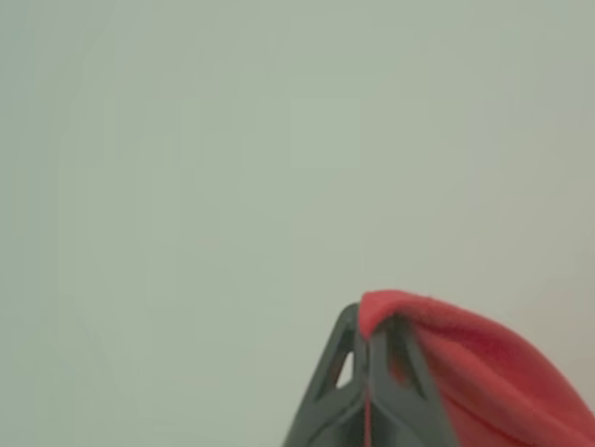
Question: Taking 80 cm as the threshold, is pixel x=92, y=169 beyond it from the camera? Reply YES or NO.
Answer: NO

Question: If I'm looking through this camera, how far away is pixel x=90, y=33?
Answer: 42.4 cm

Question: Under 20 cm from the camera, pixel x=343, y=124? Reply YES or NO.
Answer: NO

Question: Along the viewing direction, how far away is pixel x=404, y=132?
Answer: 44.5 cm

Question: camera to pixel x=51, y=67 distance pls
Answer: 41.5 cm

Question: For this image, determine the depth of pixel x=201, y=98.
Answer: 42.7 cm

